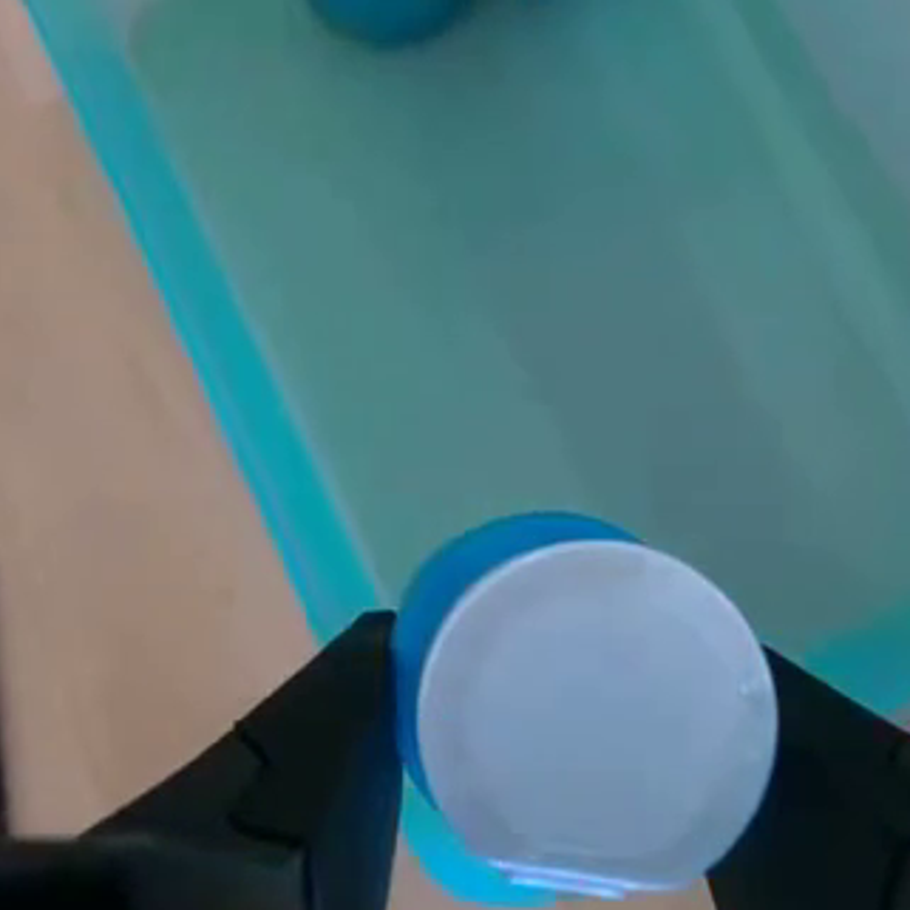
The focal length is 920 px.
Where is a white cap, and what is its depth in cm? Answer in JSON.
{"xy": [593, 712], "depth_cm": 6.3}
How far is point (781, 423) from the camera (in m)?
0.232
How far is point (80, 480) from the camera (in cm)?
23.7
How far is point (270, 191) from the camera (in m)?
0.247
